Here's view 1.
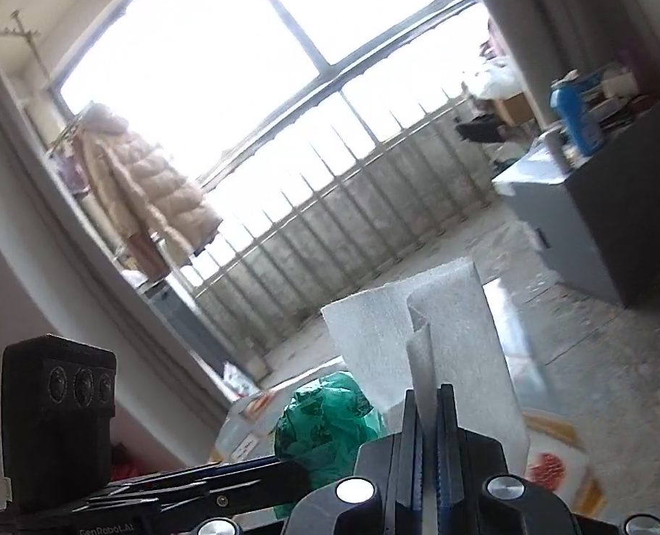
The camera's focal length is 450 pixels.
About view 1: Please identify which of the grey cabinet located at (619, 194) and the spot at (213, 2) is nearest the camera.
The grey cabinet located at (619, 194).
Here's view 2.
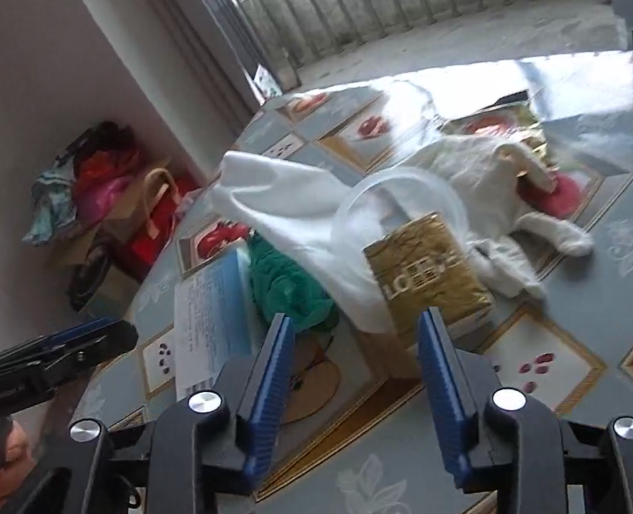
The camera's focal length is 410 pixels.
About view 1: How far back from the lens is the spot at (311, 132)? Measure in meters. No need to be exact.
2.6 meters.
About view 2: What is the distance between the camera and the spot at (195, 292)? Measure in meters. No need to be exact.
0.3 meters.
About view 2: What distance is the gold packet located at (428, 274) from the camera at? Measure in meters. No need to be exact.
0.2 meters.
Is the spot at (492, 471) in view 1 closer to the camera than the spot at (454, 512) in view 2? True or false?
True.
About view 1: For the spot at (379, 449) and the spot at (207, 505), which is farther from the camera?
The spot at (207, 505).
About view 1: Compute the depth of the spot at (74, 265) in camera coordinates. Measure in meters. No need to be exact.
1.6 meters.
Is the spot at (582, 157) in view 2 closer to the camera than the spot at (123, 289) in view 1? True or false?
True.
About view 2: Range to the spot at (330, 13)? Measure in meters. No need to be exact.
2.3 meters.
